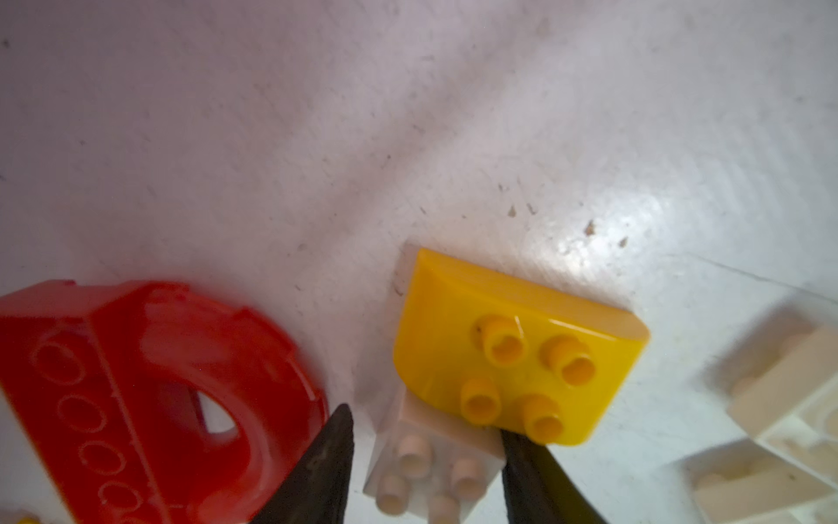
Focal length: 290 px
Prompt: Which of the yellow curved brick at pixel (512, 349) or the white brick at pixel (431, 473) leaves more empty space between itself and the top of the image?
Response: the white brick

Prompt: Printing this photo line by line beginning at the top, would the yellow curved brick at pixel (512, 349) start printing earlier than the white brick at pixel (431, 473)?
Response: yes

